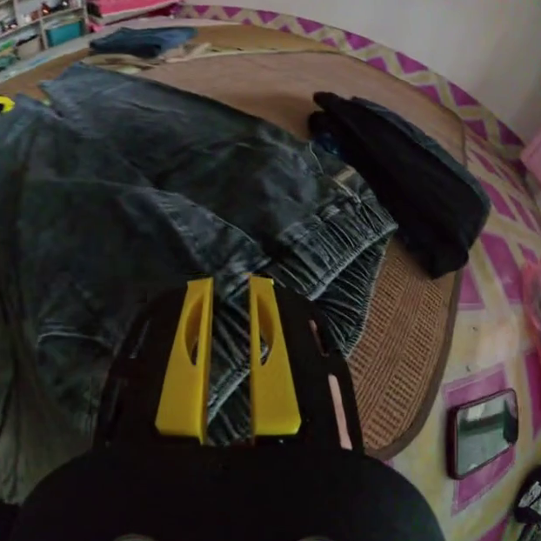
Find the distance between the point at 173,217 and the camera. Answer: around 26.3cm
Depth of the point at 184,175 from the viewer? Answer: around 34.7cm
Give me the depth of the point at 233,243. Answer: around 27.2cm
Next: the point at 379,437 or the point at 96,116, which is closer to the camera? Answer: the point at 379,437
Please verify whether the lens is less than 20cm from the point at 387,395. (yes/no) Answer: no
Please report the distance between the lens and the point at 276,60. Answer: around 90.1cm
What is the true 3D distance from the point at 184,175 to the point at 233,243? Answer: around 16.4cm
